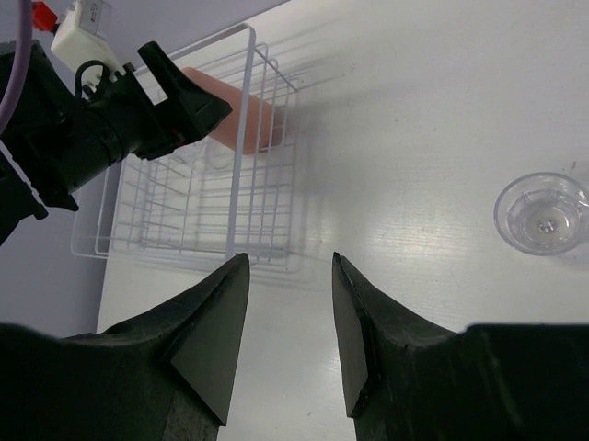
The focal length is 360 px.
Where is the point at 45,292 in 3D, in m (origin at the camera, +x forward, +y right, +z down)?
(0.718, -0.515, 0.149)

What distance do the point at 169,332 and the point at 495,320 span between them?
34.3cm

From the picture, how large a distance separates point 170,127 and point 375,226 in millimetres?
249

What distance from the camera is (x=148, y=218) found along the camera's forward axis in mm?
707

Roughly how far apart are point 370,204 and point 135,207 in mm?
527

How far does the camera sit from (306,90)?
0.518 meters

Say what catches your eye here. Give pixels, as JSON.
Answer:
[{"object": "rack", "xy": [249, 138]}]

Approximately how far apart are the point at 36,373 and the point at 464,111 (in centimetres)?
41.9

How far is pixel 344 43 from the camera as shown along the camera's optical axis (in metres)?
0.490

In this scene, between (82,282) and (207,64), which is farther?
(82,282)

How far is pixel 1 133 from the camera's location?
267 millimetres

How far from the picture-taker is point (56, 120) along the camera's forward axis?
0.286 meters

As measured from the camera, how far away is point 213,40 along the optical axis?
1.579 ft

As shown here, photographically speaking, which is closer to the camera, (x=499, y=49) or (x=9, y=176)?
(x=9, y=176)

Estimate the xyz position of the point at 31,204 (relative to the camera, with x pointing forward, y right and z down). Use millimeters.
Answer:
(281, -212, -11)

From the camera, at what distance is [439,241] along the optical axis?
0.377 metres

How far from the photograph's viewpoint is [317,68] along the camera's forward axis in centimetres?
51.1

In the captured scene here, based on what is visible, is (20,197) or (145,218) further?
(145,218)
